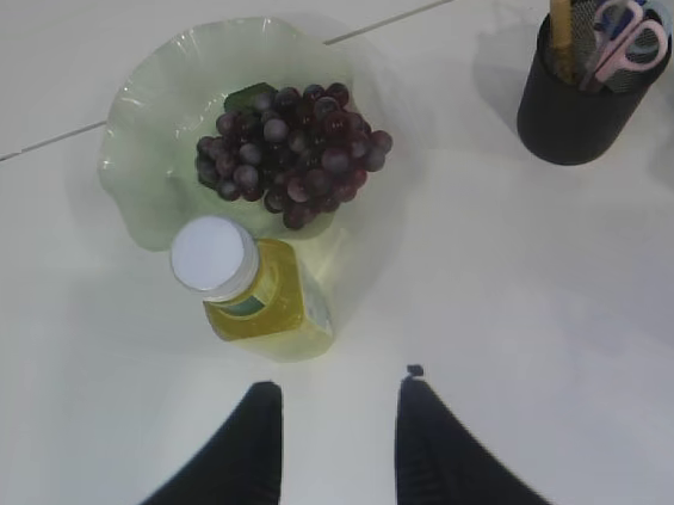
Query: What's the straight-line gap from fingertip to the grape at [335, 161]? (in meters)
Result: 0.301
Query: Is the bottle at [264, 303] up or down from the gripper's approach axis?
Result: down
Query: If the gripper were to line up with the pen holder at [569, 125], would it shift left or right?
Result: right
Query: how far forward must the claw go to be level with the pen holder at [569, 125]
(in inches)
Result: 13.0
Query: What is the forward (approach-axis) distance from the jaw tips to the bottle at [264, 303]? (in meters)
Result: 0.200
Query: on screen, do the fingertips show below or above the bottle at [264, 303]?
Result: below
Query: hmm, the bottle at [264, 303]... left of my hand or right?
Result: left
